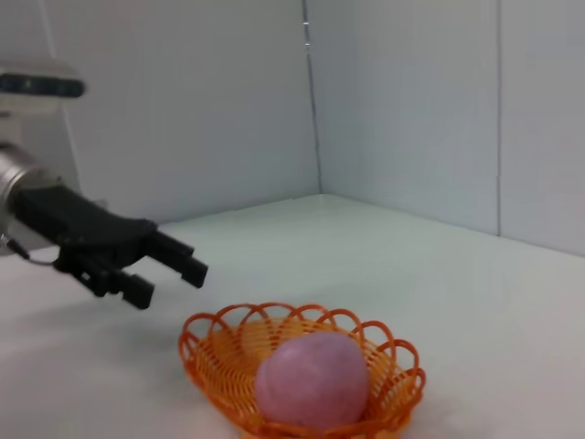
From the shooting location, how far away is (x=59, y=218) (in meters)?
0.402

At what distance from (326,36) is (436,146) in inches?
11.57

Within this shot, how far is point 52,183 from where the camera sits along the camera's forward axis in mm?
442

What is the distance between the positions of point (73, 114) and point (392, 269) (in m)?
0.505

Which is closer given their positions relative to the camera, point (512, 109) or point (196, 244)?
point (512, 109)

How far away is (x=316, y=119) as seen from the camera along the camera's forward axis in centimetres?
96.2

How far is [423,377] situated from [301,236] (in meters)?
0.439

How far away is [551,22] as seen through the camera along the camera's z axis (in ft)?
1.794

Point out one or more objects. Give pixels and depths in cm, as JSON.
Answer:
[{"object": "peach", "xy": [313, 380], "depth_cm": 28.6}, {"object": "basket", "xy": [302, 366], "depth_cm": 29.2}]

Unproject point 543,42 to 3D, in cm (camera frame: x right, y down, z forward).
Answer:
(24.5, -17.8, 55.9)

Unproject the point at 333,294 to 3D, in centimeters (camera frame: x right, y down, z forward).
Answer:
(3.3, 6.9, 52.4)

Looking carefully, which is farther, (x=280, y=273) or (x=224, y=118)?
(x=224, y=118)

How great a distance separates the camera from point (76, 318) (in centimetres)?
51.9

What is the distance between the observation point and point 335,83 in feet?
2.934

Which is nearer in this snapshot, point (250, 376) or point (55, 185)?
point (250, 376)

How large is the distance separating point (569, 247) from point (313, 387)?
405mm

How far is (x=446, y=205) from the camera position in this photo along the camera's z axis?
0.723 metres

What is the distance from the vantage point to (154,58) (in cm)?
82.6
